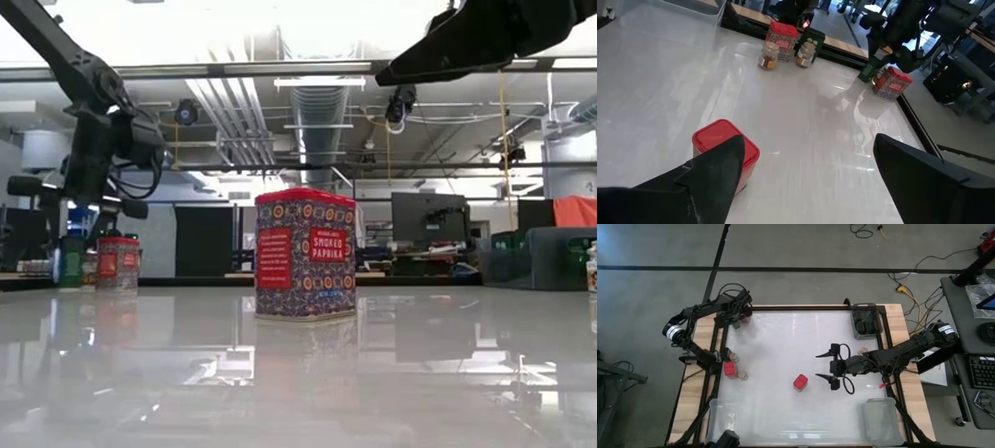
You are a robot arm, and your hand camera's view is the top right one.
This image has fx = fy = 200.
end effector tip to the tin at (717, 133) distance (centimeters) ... 14.5
